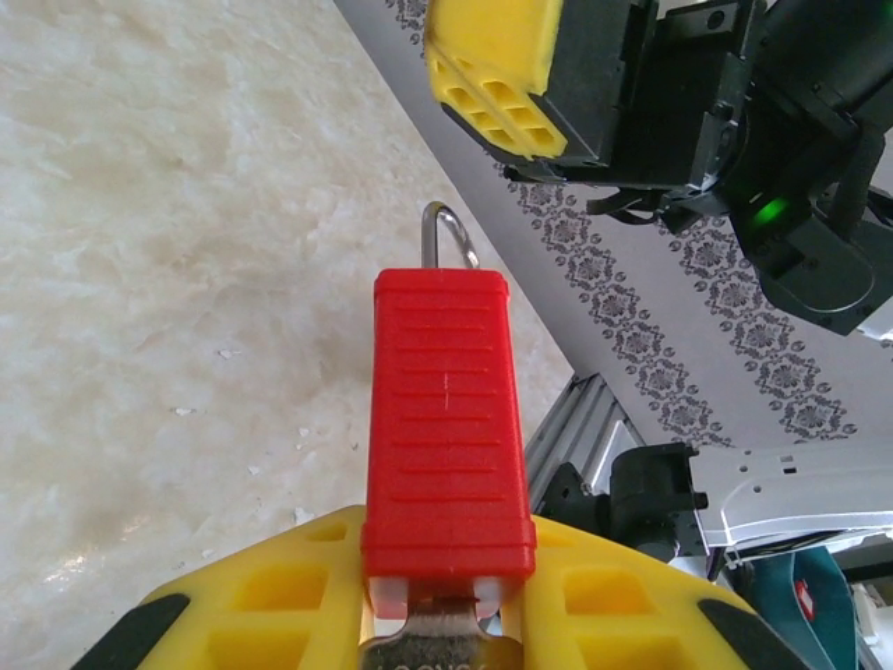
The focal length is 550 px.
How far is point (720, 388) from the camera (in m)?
0.707
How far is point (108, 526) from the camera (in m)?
0.265
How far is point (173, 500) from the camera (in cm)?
29.2
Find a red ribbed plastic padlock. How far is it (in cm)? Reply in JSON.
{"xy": [448, 533], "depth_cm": 6.3}
